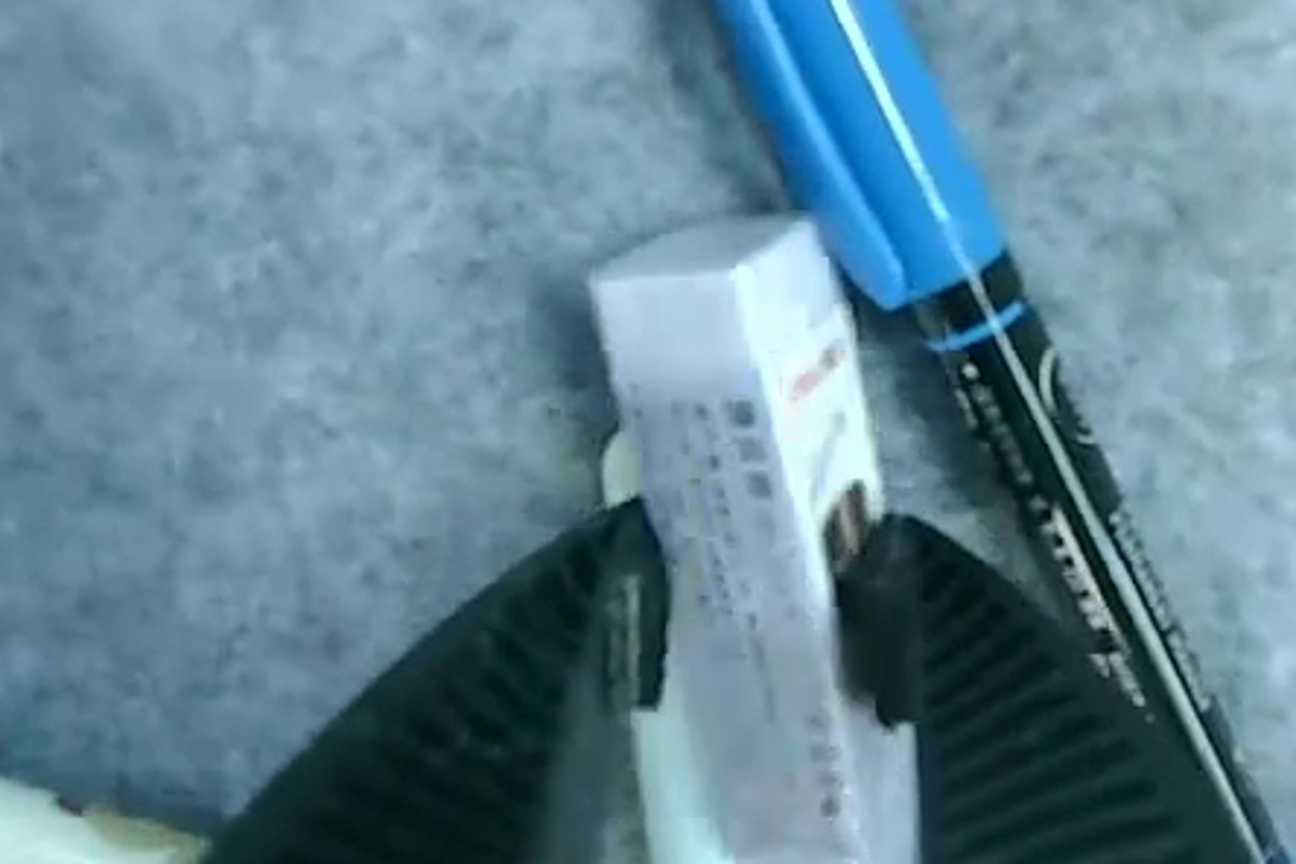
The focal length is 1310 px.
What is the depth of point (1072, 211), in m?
0.120
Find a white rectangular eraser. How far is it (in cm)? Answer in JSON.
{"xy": [728, 325], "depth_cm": 10.1}
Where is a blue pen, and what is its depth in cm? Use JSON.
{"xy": [830, 68], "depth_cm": 10.5}
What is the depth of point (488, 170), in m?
0.116
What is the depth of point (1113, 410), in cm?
12.5
